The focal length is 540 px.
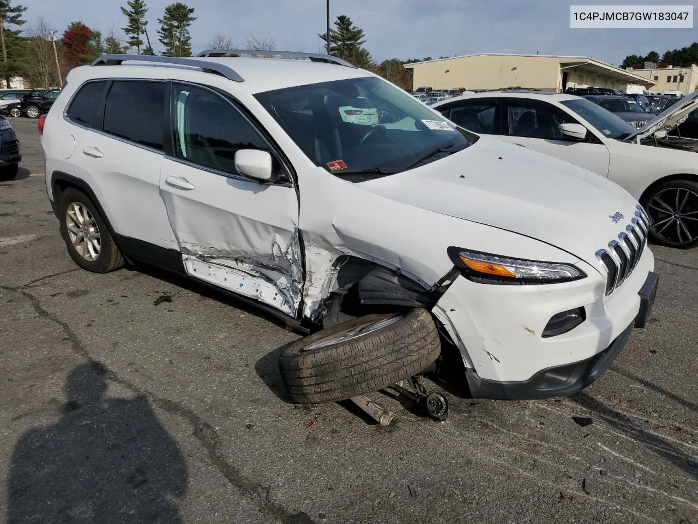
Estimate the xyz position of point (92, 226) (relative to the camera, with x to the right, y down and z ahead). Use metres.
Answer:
(-2.26, -0.31, 4.79)

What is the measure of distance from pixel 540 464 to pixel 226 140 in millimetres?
2615

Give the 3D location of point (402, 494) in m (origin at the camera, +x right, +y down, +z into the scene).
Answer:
(0.24, 1.02, 2.38)

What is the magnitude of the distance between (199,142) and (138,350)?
4.82ft

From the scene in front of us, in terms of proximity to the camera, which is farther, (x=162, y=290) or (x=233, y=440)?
(x=162, y=290)

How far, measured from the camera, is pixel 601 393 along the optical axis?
307 centimetres

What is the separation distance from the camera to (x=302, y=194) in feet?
10.2

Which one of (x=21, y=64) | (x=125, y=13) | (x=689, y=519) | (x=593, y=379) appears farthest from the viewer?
(x=125, y=13)

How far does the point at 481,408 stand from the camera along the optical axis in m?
2.96

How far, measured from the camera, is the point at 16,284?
4895mm

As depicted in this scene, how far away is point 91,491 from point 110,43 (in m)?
54.7

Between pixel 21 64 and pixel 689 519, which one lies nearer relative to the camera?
pixel 689 519

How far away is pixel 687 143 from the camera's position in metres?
6.26

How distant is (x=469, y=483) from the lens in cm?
243

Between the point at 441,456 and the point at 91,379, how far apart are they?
7.07 feet

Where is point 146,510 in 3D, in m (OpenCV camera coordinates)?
(-0.87, 1.06, 2.33)

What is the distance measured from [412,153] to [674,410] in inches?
81.2

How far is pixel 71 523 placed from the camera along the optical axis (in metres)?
2.26

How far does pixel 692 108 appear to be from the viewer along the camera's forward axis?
20.1ft

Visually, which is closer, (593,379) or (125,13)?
(593,379)

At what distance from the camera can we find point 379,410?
279 cm

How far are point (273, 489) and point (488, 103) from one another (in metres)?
5.80

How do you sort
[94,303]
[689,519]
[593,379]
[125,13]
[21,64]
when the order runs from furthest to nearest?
[125,13]
[21,64]
[94,303]
[593,379]
[689,519]
